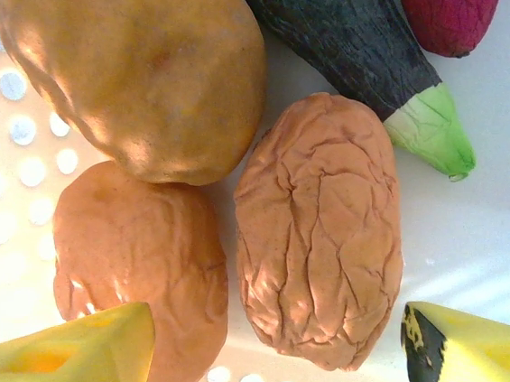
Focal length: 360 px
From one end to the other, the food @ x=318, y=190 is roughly 3.0 in.
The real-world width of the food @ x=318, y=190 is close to 1.7 in.
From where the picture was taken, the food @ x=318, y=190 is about 3.4 in away.
